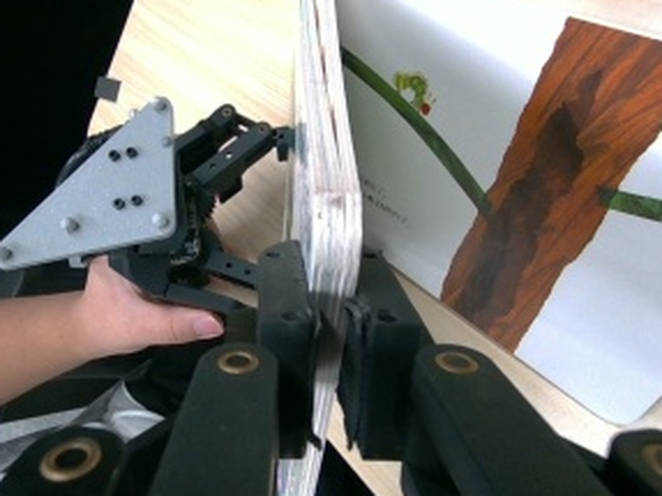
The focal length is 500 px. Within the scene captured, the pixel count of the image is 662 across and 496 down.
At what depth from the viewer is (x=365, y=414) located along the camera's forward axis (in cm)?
8.0

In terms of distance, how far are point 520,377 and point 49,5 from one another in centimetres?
95.2

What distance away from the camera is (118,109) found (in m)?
0.455

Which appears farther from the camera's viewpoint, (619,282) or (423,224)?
(423,224)

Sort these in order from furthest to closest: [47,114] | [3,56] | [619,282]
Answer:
[47,114] > [3,56] > [619,282]

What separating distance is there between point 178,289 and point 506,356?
0.506 ft

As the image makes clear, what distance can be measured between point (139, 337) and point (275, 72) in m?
0.191

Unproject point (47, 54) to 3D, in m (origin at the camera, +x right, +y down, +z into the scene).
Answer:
(-0.520, -0.357, 0.863)

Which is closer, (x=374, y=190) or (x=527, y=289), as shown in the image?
(x=527, y=289)

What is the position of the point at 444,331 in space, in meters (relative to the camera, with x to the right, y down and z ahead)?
(0.053, 0.040, 0.248)

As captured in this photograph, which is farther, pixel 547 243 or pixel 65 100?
pixel 65 100

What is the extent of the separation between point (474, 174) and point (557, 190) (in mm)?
36

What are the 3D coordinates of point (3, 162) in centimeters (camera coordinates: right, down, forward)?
(-66.0, -17.3, 93.8)

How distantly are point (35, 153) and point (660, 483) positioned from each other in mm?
1137

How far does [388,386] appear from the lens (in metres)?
0.079

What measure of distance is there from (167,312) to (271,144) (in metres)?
0.104

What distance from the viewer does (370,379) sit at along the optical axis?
0.257 feet

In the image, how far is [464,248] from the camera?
0.792ft

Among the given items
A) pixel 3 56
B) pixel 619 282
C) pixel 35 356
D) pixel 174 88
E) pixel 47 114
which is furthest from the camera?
pixel 47 114

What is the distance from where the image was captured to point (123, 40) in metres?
0.458

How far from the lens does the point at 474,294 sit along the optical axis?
0.239 meters

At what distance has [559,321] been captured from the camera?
0.216m

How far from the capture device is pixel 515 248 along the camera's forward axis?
0.747 ft
